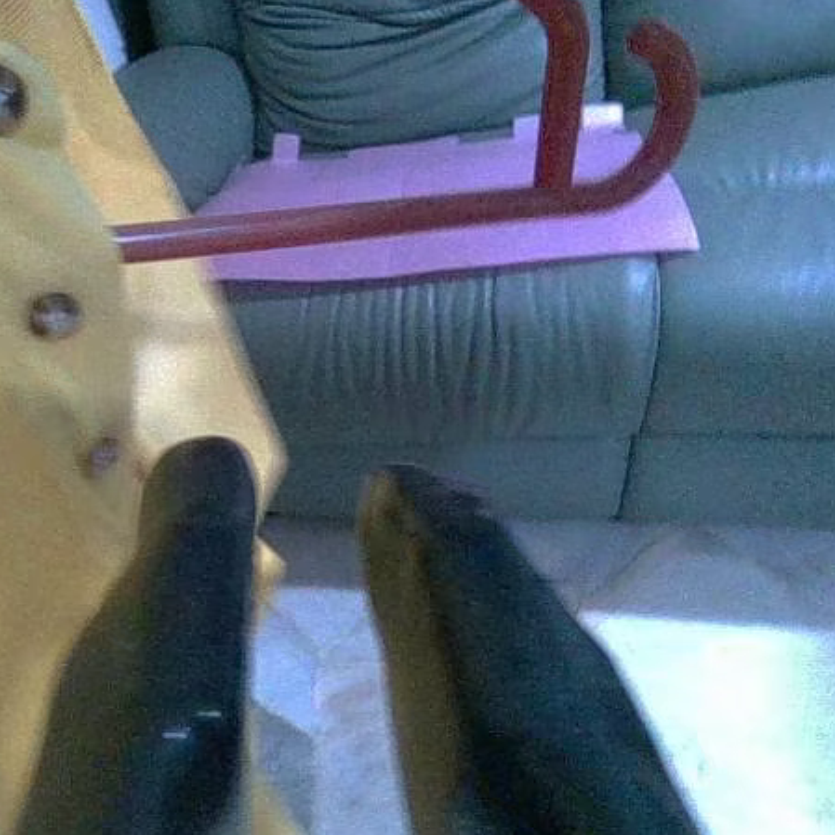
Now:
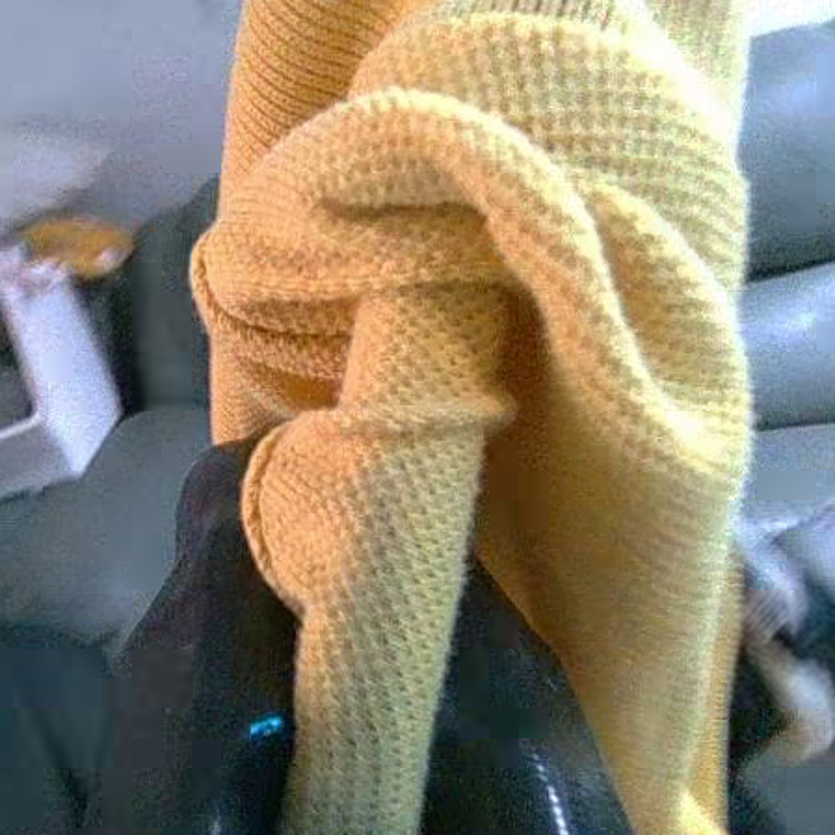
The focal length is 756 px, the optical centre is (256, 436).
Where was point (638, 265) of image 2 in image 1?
moved
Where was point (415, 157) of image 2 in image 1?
moved
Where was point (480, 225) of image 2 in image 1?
moved
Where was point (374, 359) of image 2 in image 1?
moved
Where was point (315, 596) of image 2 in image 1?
moved
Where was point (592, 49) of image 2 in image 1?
out of view
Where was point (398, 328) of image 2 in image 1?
moved
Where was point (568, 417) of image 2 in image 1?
moved
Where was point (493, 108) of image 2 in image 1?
out of view
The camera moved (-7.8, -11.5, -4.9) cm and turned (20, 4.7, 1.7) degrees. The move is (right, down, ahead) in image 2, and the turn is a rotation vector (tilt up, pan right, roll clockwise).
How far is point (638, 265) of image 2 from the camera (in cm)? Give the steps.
Same point in image 1: it moved, so can't triangulate
Estimated depth ~ 6.1 cm
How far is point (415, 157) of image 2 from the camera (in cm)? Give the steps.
Same point in image 1: it moved, so can't triangulate
Estimated depth ~ 5.7 cm
